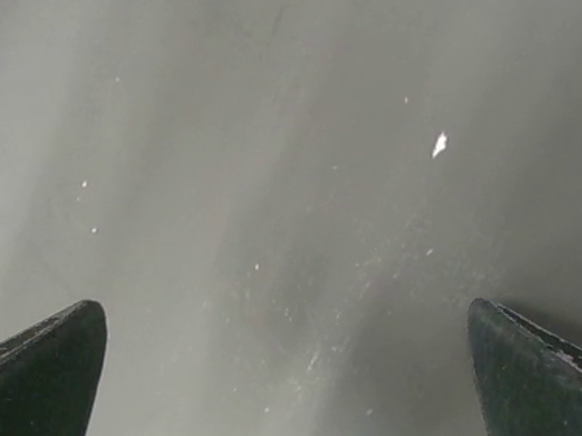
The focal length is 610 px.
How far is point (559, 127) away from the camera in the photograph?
0.145m

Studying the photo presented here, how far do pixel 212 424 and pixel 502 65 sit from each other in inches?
5.54

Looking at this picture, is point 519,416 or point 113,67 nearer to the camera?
point 519,416

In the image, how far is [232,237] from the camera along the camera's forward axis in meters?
0.203

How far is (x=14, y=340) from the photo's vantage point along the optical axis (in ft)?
0.372

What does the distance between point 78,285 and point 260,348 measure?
0.099 meters

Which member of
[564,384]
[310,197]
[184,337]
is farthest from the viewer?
[184,337]

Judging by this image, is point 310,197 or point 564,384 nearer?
point 564,384

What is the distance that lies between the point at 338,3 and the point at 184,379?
134 millimetres

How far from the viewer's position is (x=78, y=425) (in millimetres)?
129

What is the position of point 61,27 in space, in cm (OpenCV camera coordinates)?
(-10.5, -8.7, 28.0)

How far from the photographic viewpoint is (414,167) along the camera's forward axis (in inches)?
6.57

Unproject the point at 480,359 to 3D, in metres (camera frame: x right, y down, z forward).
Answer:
(0.044, 0.033, 0.139)

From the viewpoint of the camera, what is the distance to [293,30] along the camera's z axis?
0.650 ft

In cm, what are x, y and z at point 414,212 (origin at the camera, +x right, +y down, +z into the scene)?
(3.4, -0.1, 16.5)

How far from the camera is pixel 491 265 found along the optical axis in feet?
0.495

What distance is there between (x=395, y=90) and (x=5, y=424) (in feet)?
0.420

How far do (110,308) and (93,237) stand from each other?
31mm

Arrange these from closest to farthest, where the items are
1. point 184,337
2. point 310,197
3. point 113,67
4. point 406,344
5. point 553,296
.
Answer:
point 553,296 < point 406,344 < point 310,197 < point 184,337 < point 113,67

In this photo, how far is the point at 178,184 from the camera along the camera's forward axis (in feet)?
0.726

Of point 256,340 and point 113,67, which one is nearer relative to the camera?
point 256,340

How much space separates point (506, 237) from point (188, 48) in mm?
138

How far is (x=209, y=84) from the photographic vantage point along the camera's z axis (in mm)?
218
